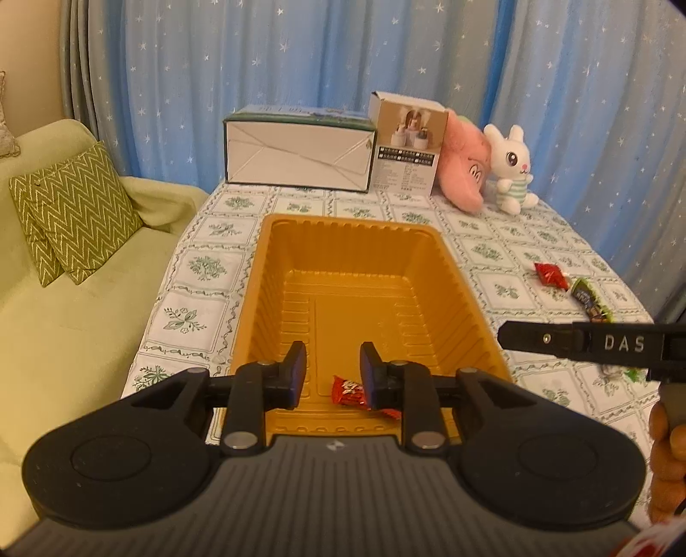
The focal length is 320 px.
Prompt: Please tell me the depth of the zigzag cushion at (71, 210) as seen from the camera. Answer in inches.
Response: Approximately 28.7 in.

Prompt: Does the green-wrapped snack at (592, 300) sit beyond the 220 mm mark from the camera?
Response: Yes

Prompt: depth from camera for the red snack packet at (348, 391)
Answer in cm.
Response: It's roughly 25.3 cm from the lens.

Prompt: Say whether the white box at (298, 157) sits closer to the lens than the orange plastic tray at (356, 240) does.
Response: No

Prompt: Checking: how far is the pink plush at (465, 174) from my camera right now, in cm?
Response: Approximately 57.5 cm.

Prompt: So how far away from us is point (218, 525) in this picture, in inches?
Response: About 1.4 in from the camera.

